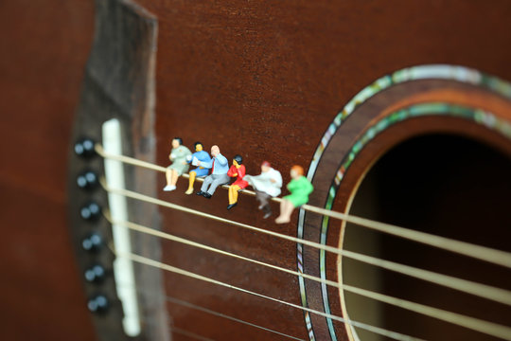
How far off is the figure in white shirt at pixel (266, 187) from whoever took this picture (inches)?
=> 10.3
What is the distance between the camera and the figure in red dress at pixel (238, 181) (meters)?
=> 0.267
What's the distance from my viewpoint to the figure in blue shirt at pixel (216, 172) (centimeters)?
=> 26.8
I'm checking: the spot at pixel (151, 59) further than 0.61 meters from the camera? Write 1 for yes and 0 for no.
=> 0
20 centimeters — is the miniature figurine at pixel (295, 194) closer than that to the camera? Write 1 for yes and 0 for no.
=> 0
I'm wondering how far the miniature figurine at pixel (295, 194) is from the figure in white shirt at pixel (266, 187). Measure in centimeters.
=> 1.1
